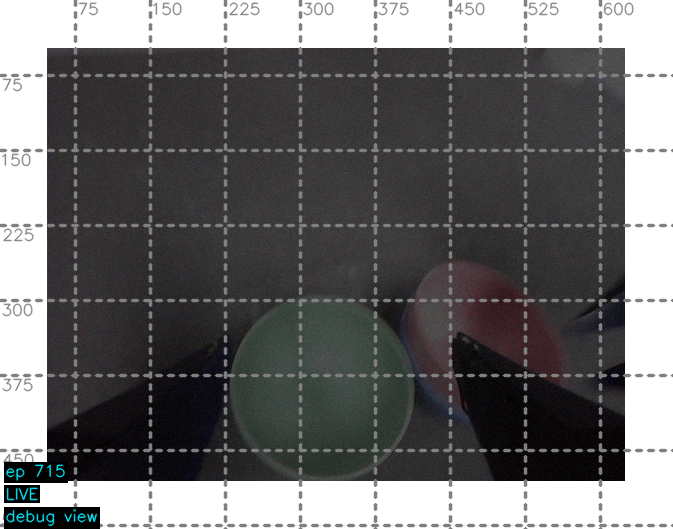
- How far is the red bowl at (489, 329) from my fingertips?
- The red bowl at (489, 329) lies roughly 0.335 m from the fingertips.
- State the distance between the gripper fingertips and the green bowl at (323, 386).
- From the end effector fingertips to the green bowl at (323, 386) it is 0.290 m.
